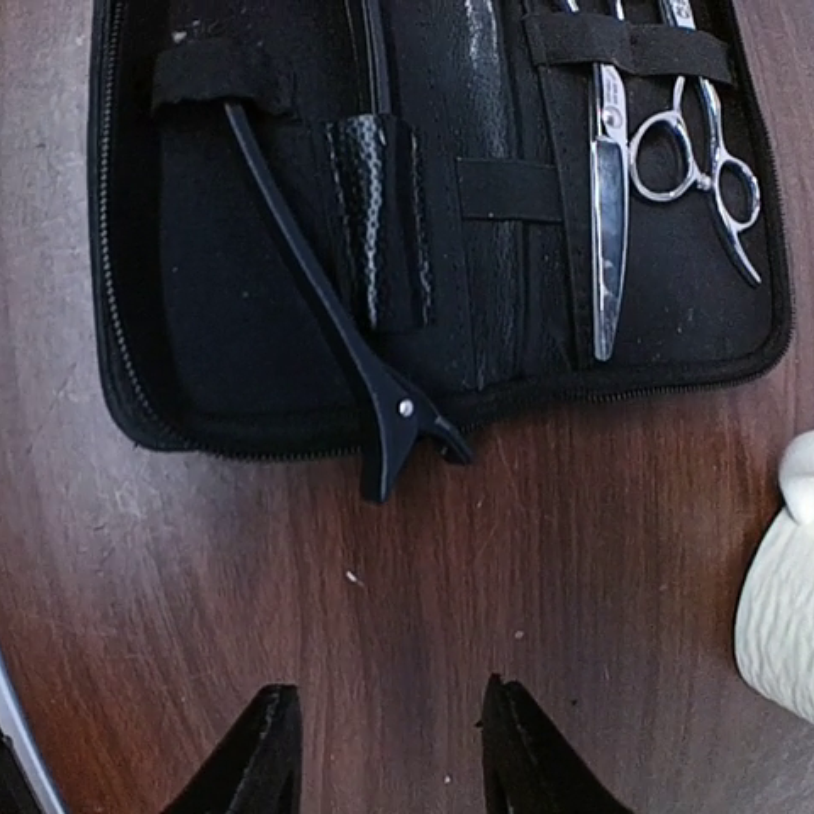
[request] Sweeping your eyes across from the right edge, would the black case located at x=217, y=363 be seen before or after the midpoint?
[reply] After
[request] In a list sorted by decreasing x-coordinate, would an object exactly at the image centre come before or after the strapped-in scissors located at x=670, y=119?
[reply] After
[request] Which direction of camera yaw, right or left, would bring the black case located at x=217, y=363 closer to the middle of the image?
[reply] Left
[request] Should a hand pushing the strapped-in scissors toward the gripper rest on its right side, camera's view?
[reply] Yes
